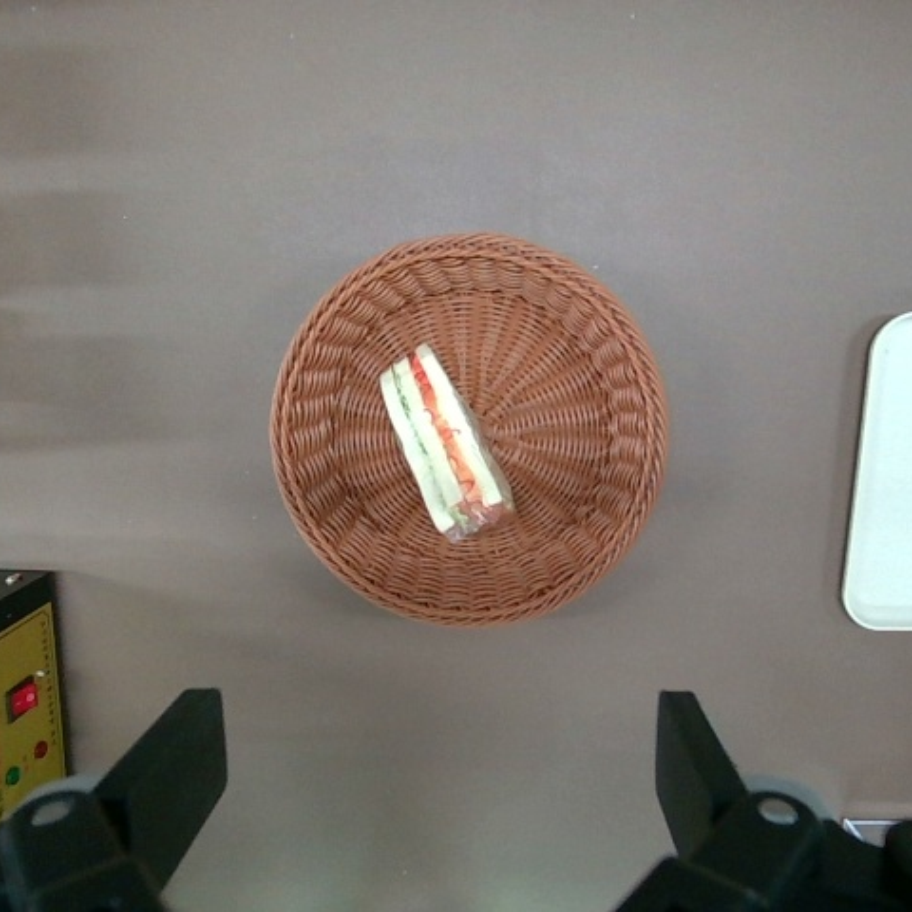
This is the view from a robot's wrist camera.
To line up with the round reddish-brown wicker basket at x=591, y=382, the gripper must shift right.
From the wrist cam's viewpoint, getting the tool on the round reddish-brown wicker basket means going up.
